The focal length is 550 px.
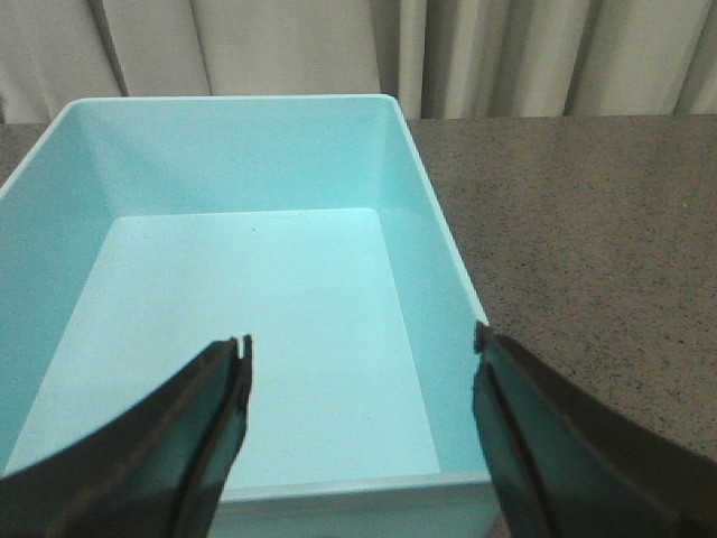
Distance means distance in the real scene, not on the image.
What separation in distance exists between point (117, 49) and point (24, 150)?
0.443 ft

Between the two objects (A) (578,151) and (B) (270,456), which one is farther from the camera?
(A) (578,151)

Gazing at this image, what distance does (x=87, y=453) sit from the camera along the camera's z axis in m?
0.072

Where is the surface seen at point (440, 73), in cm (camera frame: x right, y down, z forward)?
(9.4, -19.8, 63.9)

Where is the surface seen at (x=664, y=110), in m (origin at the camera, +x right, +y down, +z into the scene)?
(0.366, -0.160, 0.664)

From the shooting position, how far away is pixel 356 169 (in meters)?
0.453

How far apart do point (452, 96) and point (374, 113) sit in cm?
25.0

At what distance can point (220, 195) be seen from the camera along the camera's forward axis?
454 mm

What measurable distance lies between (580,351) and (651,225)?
17.9 centimetres

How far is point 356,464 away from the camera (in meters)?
0.286

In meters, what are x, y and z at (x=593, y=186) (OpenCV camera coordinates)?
(0.221, -0.054, 0.522)

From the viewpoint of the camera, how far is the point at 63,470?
0.068 m

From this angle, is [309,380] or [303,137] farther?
[303,137]

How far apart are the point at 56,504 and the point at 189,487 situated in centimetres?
2.9

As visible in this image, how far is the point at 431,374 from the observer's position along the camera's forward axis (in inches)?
11.87

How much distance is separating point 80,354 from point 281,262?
0.146 meters

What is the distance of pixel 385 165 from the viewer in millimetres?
432

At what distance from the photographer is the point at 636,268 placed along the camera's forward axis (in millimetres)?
425

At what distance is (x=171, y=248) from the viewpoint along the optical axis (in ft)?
1.397

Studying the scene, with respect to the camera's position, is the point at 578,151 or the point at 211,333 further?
the point at 578,151

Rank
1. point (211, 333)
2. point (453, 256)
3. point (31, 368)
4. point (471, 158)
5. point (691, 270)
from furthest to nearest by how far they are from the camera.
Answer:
point (471, 158) → point (691, 270) → point (211, 333) → point (31, 368) → point (453, 256)

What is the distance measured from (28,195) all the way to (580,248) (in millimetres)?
392

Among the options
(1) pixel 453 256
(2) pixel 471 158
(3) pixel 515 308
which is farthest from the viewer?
(2) pixel 471 158
